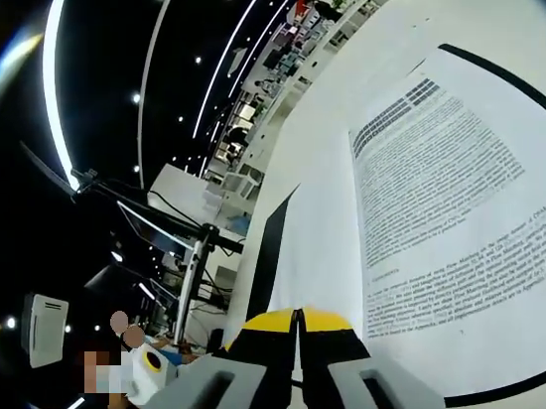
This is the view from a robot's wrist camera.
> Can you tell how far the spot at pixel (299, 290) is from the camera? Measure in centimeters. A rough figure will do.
22 cm.
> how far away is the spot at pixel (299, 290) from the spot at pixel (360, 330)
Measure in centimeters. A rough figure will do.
11 cm.
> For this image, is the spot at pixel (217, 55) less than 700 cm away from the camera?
Yes.
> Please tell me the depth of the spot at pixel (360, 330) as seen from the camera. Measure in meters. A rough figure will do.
0.12 m.
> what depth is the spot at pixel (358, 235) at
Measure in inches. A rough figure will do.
7 in.
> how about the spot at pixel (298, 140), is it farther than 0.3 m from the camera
Yes.
